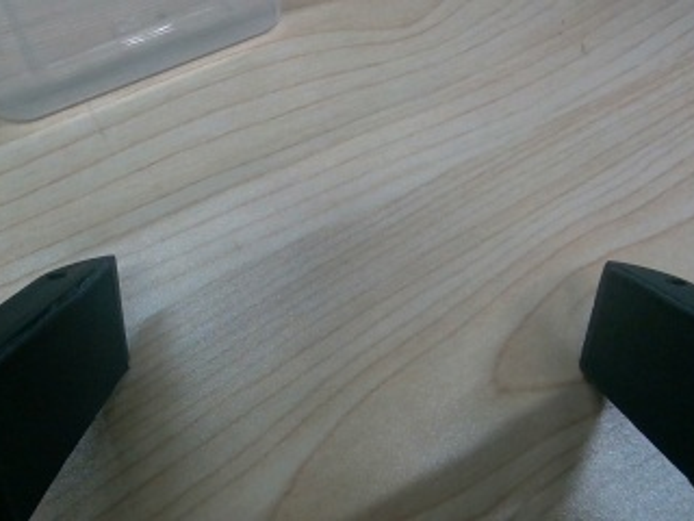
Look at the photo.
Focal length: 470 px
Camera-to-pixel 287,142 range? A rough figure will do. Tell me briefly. Pixel 287,142 is at a depth of 12 centimeters.
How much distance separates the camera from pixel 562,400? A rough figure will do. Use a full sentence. From the look of it, pixel 562,400 is 10 centimeters from the camera.
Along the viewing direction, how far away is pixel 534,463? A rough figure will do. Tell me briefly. The range from the camera to pixel 534,463 is 9 centimeters.
